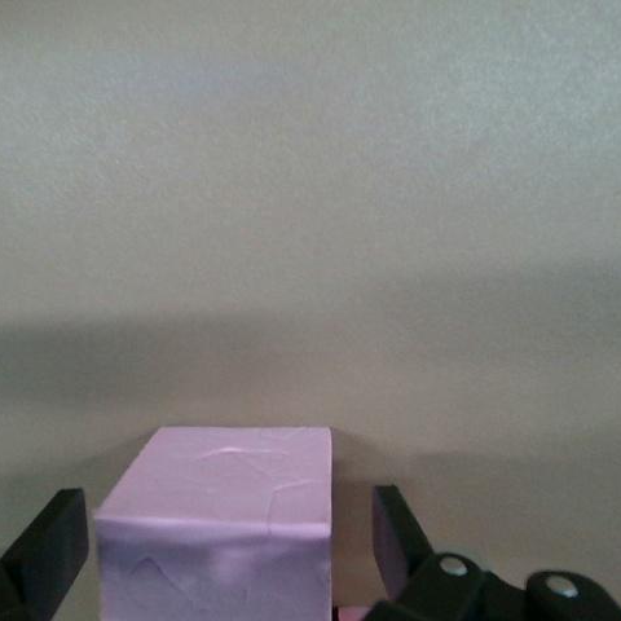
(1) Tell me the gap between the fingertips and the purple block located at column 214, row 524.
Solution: 4.1 cm.
